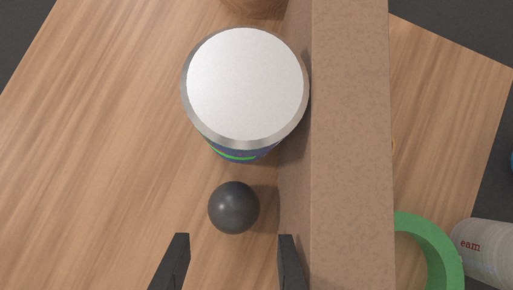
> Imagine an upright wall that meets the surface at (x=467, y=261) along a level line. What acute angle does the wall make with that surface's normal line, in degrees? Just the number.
90
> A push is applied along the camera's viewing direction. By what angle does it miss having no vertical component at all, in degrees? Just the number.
82
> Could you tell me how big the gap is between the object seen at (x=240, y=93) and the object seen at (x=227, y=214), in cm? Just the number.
1.6
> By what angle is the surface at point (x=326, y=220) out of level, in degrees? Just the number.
0
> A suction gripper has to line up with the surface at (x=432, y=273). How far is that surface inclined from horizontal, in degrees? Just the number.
90
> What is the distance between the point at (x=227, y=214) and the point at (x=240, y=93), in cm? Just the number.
10.5
